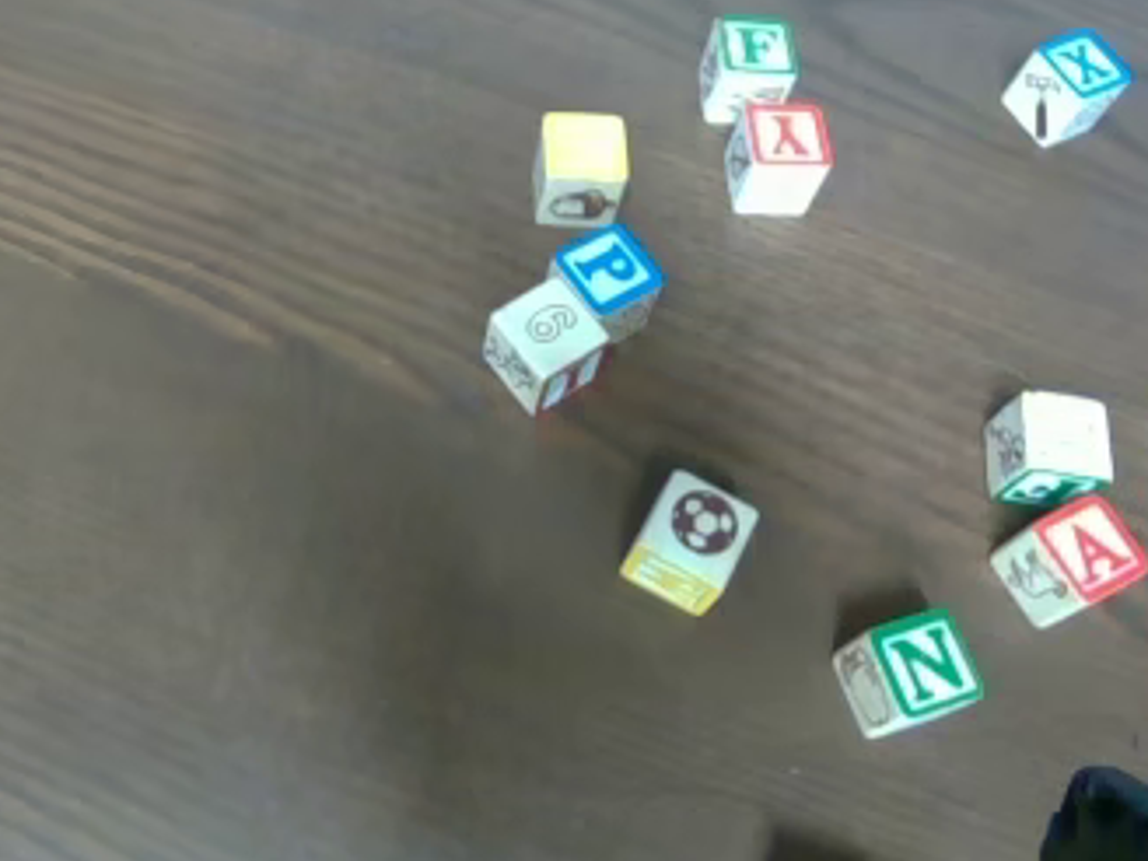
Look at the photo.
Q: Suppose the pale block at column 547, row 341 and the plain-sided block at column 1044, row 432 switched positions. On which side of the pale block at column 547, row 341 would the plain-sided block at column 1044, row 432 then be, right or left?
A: Left
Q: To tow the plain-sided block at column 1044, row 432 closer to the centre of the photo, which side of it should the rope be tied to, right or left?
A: Left
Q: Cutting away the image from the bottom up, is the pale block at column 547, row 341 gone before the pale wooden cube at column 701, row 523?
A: No
